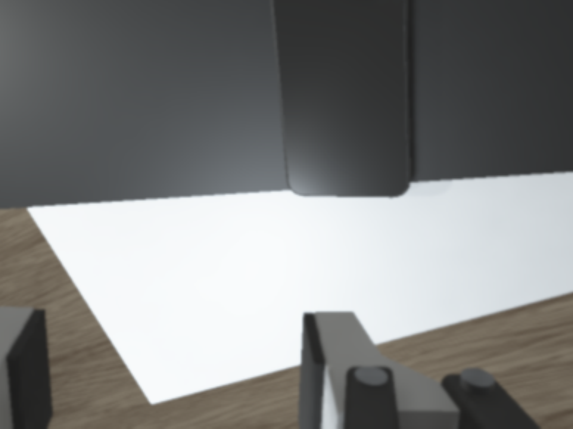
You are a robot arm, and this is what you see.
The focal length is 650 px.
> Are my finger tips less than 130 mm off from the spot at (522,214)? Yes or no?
No
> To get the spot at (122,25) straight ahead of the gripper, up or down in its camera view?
Up
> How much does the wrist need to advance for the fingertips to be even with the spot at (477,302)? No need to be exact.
Roughly 262 mm
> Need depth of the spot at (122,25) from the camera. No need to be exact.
Roughly 404 mm
